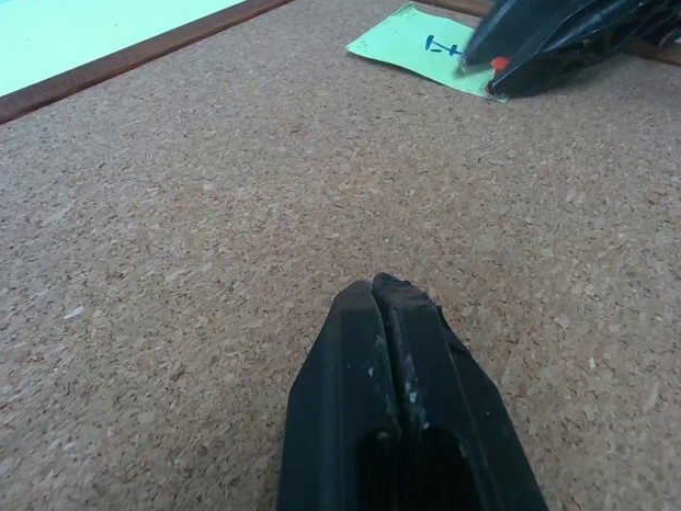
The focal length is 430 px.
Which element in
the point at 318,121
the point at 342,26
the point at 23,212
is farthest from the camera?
the point at 342,26

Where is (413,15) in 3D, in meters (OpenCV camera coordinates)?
(0.037, -0.120, 0.213)

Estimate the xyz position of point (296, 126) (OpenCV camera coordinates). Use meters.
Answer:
(-0.016, -0.046, 0.154)

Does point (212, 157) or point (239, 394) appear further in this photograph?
point (212, 157)

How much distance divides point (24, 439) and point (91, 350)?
0.068 ft

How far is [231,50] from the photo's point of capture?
0.20 m

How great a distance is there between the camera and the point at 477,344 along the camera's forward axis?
0.10 metres

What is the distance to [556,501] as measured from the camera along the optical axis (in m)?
0.08

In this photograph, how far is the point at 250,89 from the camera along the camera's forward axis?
0.561 ft

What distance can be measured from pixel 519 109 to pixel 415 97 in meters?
0.04

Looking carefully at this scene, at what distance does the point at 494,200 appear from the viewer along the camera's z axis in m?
0.13

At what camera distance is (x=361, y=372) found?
6.4 cm

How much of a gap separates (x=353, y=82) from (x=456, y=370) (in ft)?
0.45

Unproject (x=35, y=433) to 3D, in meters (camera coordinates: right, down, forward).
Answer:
(-0.062, 0.036, 0.086)

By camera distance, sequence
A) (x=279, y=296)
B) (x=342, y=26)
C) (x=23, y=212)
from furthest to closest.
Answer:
1. (x=342, y=26)
2. (x=23, y=212)
3. (x=279, y=296)

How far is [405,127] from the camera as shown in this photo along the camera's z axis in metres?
0.15

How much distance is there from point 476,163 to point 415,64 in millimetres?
67

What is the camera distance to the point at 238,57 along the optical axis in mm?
190

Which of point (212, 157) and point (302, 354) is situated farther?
point (212, 157)

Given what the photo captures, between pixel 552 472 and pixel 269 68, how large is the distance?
0.17 metres

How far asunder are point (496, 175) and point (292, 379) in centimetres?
8.9

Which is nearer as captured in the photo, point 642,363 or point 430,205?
point 642,363

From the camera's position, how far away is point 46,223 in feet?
0.41
